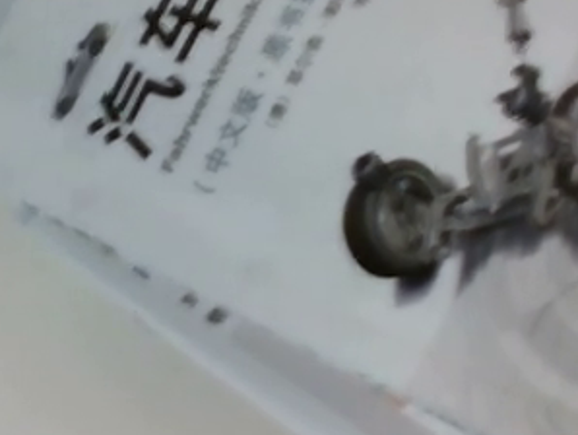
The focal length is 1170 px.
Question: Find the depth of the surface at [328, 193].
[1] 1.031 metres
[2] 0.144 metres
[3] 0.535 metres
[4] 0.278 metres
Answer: 4

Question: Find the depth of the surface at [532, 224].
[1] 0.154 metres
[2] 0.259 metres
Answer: 2

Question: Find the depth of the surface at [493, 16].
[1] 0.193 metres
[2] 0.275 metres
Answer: 2

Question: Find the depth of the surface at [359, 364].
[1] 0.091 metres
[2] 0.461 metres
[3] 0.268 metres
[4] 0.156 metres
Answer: 3

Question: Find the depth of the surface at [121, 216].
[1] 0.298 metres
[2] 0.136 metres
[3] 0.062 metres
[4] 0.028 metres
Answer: 1

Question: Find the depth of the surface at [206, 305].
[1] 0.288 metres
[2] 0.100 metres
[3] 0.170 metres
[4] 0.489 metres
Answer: 1

